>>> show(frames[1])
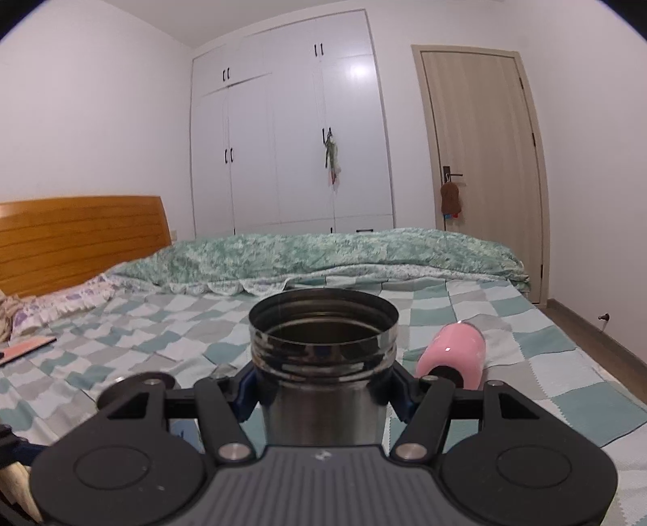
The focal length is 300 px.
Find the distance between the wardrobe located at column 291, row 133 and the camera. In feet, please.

7.0 feet

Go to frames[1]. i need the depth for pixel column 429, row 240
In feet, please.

3.3 feet

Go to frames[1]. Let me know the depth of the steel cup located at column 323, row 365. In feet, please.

0.3 feet

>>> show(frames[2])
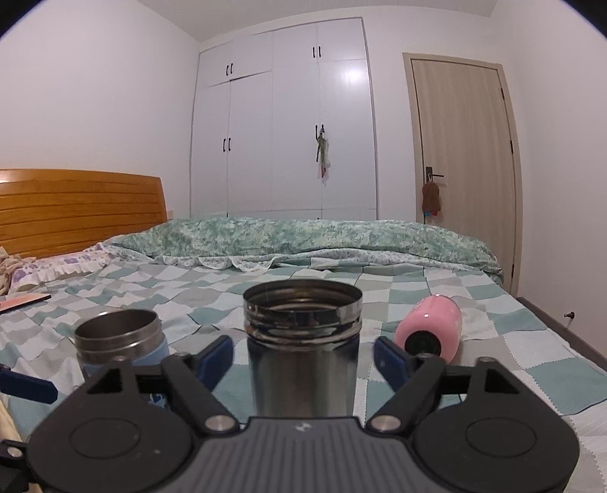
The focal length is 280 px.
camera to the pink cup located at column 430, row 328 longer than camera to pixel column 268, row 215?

no

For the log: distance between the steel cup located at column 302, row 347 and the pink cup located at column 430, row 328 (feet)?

0.8 feet

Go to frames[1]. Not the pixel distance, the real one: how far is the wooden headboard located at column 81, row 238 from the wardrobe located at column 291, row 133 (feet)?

5.6 feet

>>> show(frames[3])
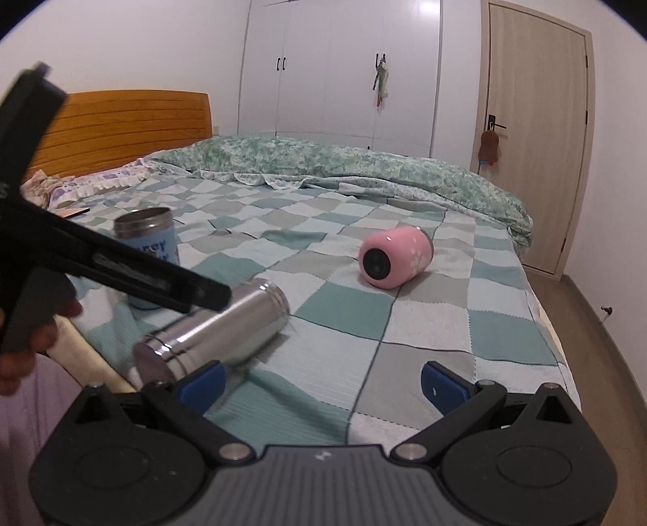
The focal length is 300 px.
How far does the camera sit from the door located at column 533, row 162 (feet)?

5.2 feet

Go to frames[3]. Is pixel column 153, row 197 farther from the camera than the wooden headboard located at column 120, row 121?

no

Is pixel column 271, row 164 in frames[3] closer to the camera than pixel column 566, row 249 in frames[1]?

yes

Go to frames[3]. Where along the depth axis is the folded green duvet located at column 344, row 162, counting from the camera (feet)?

3.5 feet

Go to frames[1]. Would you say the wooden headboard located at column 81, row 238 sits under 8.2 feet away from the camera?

yes

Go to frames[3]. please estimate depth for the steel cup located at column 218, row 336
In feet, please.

0.7 feet

